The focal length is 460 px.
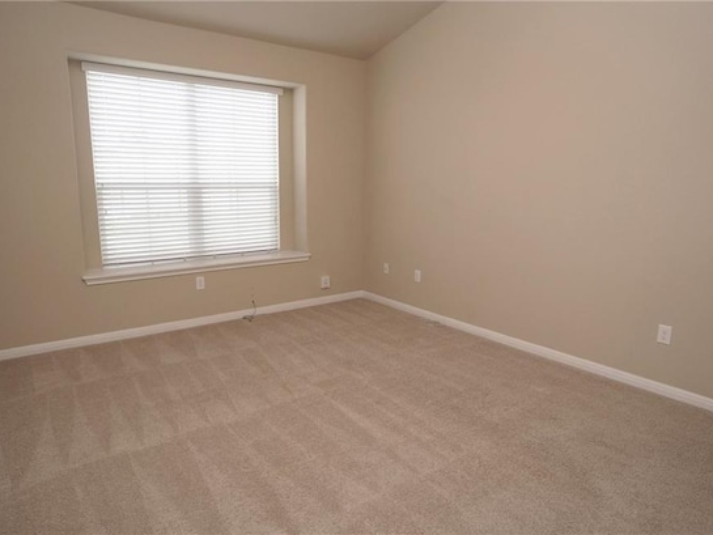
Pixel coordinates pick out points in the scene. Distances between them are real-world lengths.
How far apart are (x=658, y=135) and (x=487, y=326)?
1.83 m

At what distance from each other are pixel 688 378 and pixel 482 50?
2.69 meters

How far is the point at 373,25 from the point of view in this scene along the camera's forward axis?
3.98 m

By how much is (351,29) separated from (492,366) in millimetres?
3066

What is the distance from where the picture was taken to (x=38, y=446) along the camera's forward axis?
2.22 m

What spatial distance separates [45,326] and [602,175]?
404 cm

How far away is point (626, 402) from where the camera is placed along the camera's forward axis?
8.60 feet

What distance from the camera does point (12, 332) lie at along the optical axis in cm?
333

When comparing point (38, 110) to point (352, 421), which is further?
point (38, 110)

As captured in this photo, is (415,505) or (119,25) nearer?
(415,505)

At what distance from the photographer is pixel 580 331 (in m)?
3.10

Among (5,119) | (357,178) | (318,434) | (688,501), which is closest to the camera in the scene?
(688,501)

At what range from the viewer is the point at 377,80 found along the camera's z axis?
456cm

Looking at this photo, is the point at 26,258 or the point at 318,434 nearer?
the point at 318,434

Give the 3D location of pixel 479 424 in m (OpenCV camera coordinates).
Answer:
(0.66, 0.84, 2.40)

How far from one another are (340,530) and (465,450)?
0.76 metres

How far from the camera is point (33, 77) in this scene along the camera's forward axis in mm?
3157

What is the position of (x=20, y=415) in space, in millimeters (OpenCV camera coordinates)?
(-1808, 797, 2522)

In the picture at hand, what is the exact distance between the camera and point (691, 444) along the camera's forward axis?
220cm

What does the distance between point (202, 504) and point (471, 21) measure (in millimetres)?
3690

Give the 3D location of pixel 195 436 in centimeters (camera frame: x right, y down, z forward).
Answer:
(-80, 85, 231)

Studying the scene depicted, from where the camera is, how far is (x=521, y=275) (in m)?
3.43

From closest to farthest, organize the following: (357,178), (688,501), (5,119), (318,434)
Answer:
(688,501)
(318,434)
(5,119)
(357,178)
